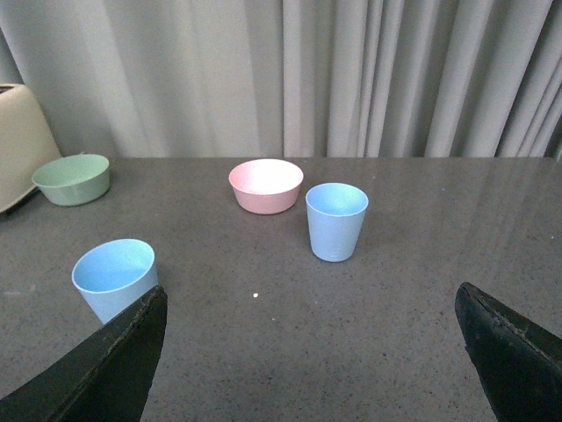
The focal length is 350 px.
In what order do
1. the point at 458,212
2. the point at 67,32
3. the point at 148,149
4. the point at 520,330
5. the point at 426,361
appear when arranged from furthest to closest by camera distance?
the point at 148,149
the point at 67,32
the point at 458,212
the point at 426,361
the point at 520,330

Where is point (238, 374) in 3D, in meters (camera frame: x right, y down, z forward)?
(-0.041, 0.150, 0.329)

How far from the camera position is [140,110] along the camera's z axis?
0.689 meters

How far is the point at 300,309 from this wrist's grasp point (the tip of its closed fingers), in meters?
0.307

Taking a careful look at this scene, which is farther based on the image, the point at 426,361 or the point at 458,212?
the point at 458,212

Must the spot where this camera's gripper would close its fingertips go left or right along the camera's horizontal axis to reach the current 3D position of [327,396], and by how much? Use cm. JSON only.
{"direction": "right", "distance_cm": 3.4}

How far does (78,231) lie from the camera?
1.722ft

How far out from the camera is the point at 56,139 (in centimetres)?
72.6

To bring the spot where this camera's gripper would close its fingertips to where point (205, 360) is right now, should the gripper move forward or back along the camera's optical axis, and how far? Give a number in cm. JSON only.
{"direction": "forward", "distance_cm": 24.1}

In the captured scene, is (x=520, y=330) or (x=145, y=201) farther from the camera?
(x=145, y=201)

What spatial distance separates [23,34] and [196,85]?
1.010 feet

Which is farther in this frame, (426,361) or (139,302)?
(426,361)

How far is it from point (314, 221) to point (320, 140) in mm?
355

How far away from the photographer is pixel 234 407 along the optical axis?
0.303 m

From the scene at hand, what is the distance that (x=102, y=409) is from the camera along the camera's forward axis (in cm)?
6.9

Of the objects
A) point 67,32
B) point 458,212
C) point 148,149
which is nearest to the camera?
point 458,212

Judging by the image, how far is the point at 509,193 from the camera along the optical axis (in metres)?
0.615

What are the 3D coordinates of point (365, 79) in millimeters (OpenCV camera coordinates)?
(154, -247, 636)

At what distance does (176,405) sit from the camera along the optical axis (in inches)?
11.99

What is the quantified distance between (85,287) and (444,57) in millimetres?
697

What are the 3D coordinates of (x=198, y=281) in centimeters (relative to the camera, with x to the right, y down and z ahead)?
(-10.2, 8.3, 43.4)

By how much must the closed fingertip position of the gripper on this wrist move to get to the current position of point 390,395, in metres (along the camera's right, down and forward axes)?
(0.090, 0.139, 0.212)

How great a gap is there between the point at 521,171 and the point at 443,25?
1.059 feet

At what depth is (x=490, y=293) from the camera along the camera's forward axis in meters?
0.414

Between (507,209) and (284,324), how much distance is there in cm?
43.5

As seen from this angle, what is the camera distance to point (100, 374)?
68mm

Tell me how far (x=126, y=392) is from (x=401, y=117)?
2.366ft
